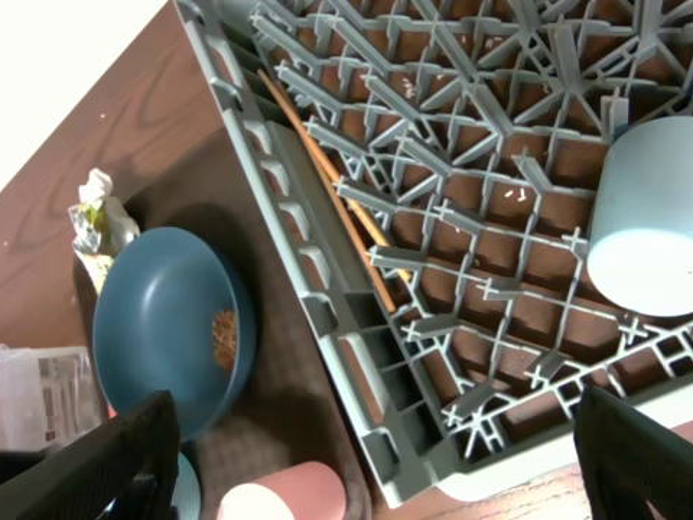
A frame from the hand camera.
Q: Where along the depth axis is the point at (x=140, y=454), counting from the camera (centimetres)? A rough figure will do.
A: ~7 centimetres
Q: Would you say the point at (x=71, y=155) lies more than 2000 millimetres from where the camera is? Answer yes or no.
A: no
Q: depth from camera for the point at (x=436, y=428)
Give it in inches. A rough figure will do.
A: ~14 inches
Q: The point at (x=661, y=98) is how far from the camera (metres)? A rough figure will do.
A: ~0.28 metres
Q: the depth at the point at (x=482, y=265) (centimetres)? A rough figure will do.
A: ~35 centimetres
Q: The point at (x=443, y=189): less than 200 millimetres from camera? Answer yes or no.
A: no
